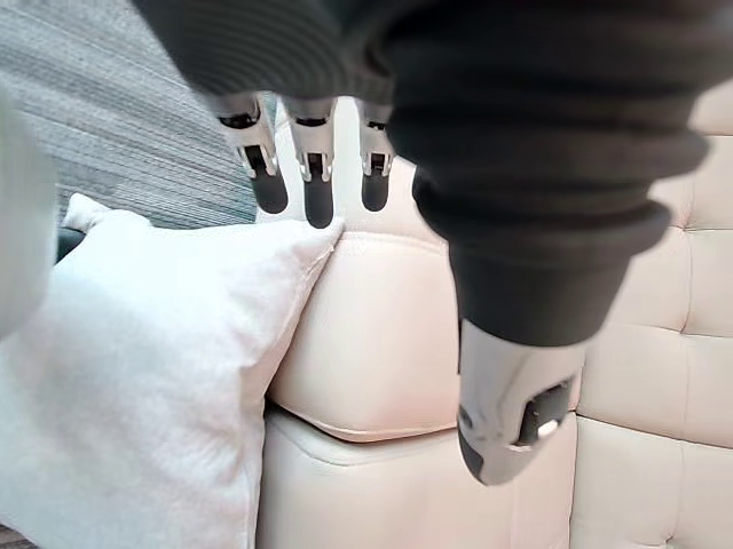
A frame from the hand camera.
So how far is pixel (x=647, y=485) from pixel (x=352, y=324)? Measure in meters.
About 0.679 meters apart.
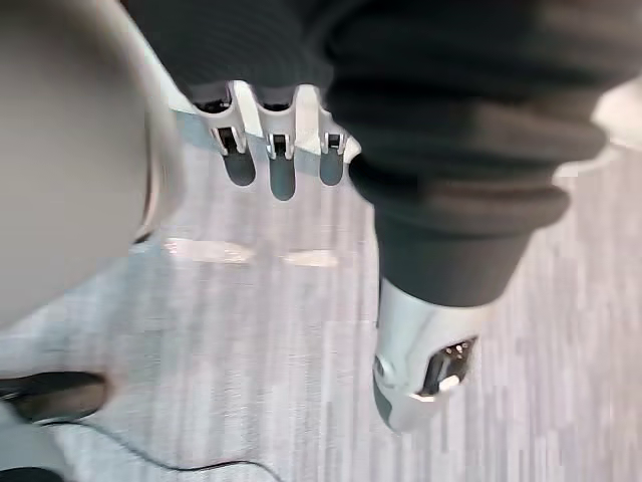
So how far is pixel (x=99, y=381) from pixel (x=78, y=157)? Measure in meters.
About 0.540 meters apart.
